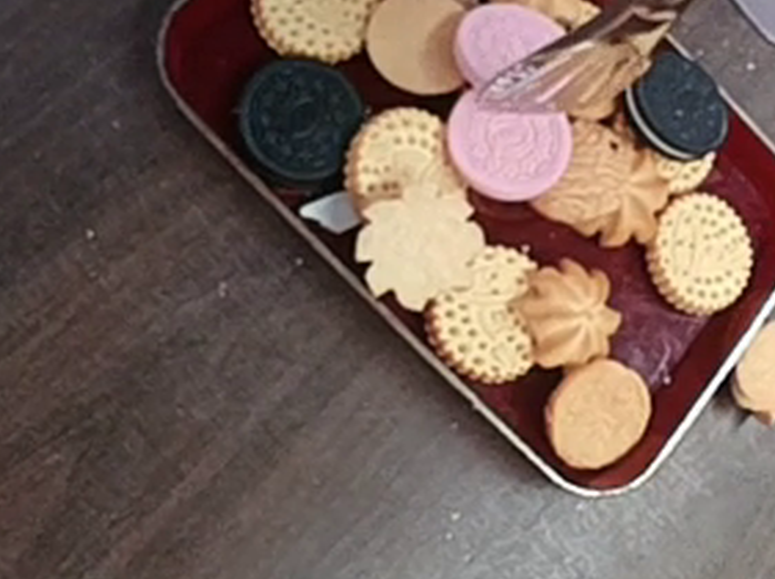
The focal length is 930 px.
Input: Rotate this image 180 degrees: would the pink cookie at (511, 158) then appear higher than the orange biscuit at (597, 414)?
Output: No.
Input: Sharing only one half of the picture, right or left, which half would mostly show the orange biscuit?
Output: Right.
